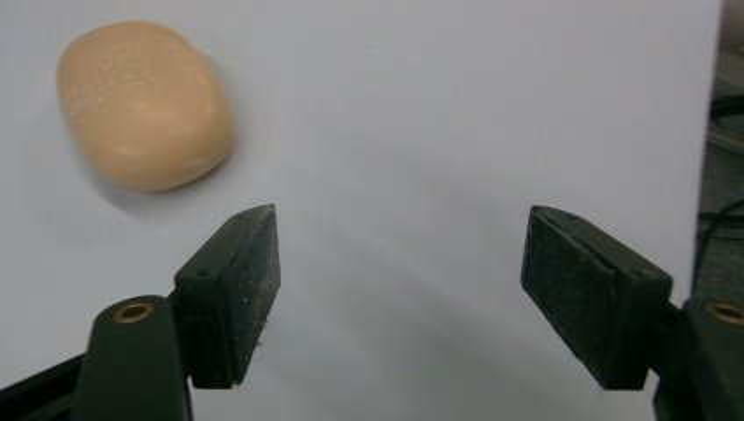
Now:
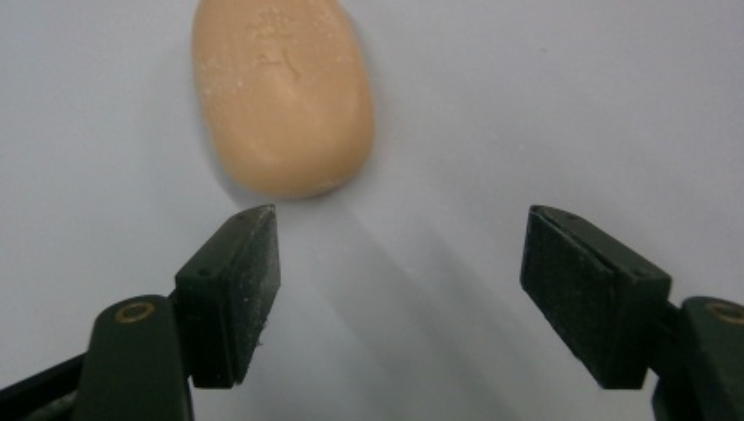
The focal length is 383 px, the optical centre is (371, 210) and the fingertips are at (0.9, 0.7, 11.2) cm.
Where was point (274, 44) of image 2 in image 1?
[127, 67]
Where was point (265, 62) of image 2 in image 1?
[121, 80]
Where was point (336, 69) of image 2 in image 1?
[184, 75]
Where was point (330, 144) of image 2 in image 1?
[189, 129]
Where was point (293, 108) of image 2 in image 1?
[150, 108]
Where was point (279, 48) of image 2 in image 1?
[132, 69]
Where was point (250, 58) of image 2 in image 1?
[107, 80]
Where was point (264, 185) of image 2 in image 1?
[136, 173]
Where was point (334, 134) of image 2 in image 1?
[190, 120]
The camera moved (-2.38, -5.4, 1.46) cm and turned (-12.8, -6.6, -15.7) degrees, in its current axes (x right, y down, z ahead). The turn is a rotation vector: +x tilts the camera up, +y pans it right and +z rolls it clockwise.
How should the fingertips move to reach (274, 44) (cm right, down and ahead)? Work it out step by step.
In image 1: (127, 67)
Lens distortion: small
With the camera's turn undone = (127, 67) rotated by (12.8, 6.6, 15.7) degrees = (219, -90)
Parallax in y = -90 - 44 = -134 px
Pixels from centre = -90 - 210 = -300 px
Depth = (focal length * move down - pixels from centre * move ahead) / parallax = (383 * (-5.4) - (-300) * 1.46) / (-134) = (-2068.2 - (-438)) / (-134) = -1630.2 / (-134) = 12.2 cm
Right of the camera = (x - centre x) * depth / focal length = (274 - 371) * 12.2 / 383 = -3.1 cm
Down from the camera = (y - centre y) * depth / focal length = (44 - 210) * 12.2 / 383 = -5.3 cm
Offset = (right, down, depth) - fingertips = (-3.1, -5.3, 12.2) - (0.9, 0.7, 11.2) = (-4.0, -6.0, 1.0) cm
Would closing now pinch that exact spot? no
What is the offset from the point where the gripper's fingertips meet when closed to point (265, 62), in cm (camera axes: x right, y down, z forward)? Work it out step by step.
In image 1: (121, 80)
Lens distortion: small
With the camera's turn undone = (121, 80) rotated by (12.8, 6.6, 15.7) degrees = (211, -76)
Parallax in y = -76 - 62 = -138 px
Pixels from centre = -76 - 210 = -286 px
Depth = (focal length * move down - pixels from centre * move ahead) / parallax = (383 * (-5.4) - (-286) * 1.46) / (-138) = (-2068.2 - (-417.56)) / (-138) = -1650.64 / (-138) = 12.0 cm
Right of the camera = (x - centre x) * depth / focal length = (265 - 371) * 12.0 / 383 = -3.3 cm
Down from the camera = (y - centre y) * depth / focal length = (62 - 210) * 12.0 / 383 = -4.6 cm
Offset = (right, down, depth) - fingertips = (-3.3, -4.6, 12.0) - (0.9, 0.7, 11.2) = (-4.2, -5.3, 0.8) cm
Would closing now pinch that exact spot? no
